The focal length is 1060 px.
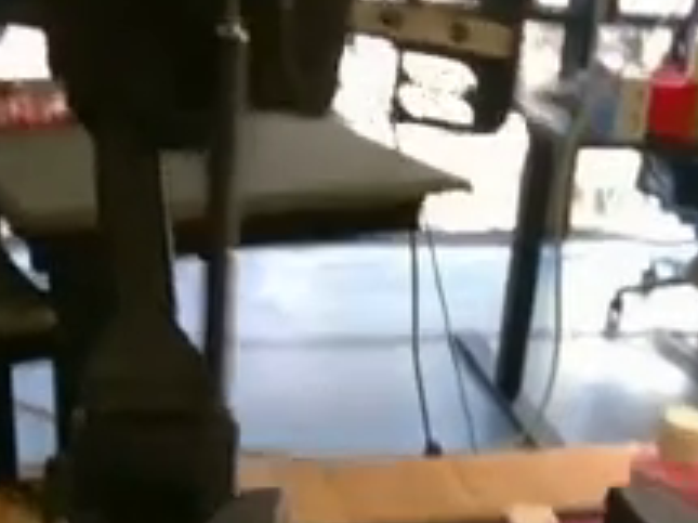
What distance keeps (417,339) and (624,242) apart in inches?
48.17

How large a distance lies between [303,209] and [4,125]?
354 mm

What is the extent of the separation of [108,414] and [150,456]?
31mm

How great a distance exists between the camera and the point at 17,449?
2.932 feet

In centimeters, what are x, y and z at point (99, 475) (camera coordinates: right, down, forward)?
(-13.2, 11.4, 55.3)

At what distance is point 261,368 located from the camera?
9.321 feet

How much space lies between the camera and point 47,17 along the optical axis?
26.6 centimetres

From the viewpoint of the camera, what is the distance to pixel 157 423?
1.808 ft

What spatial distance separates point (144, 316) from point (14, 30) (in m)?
0.311

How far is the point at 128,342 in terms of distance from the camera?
571mm

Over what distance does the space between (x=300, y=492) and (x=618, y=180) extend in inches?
127.40

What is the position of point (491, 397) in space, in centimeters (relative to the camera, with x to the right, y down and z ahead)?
(38.2, 36.6, 278.8)

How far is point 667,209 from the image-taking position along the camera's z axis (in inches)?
122.99

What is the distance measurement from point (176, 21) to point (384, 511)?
531 millimetres

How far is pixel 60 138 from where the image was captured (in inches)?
42.84

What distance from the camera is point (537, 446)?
255.5 centimetres

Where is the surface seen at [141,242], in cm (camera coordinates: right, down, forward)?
(-11.5, -1.0, 58.8)

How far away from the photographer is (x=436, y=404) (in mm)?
2719
